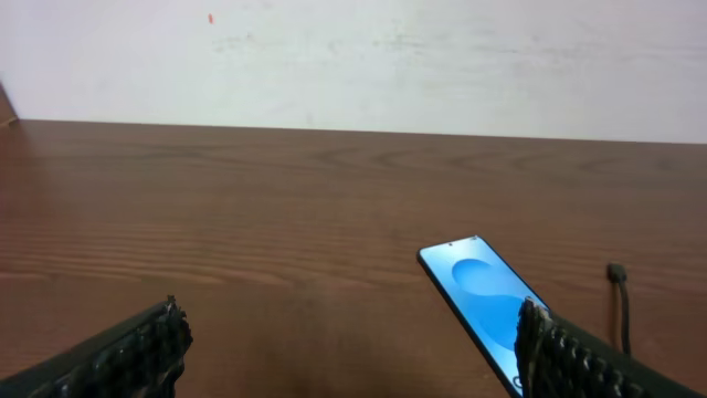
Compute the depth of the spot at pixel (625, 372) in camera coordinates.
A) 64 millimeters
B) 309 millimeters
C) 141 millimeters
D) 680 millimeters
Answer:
A
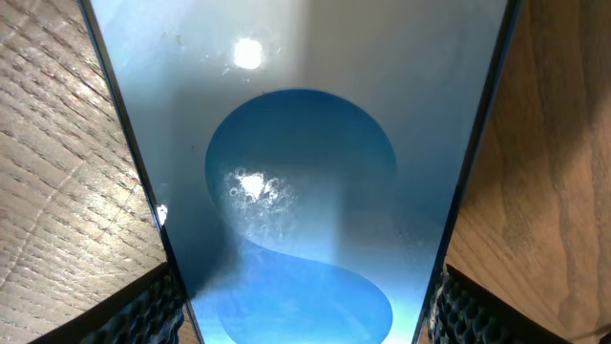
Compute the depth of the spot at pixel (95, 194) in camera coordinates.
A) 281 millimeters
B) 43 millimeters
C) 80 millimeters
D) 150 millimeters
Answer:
C
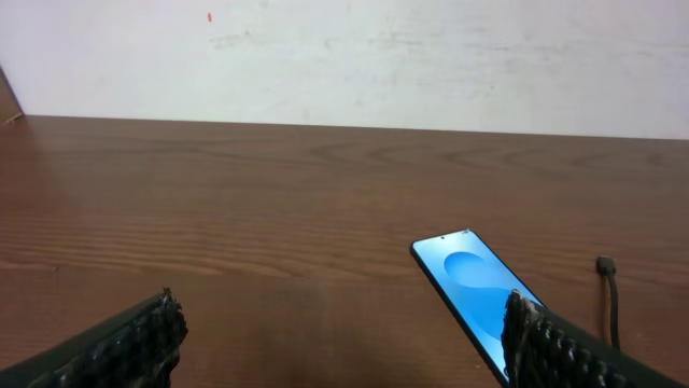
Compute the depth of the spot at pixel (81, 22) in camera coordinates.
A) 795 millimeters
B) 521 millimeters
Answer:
B
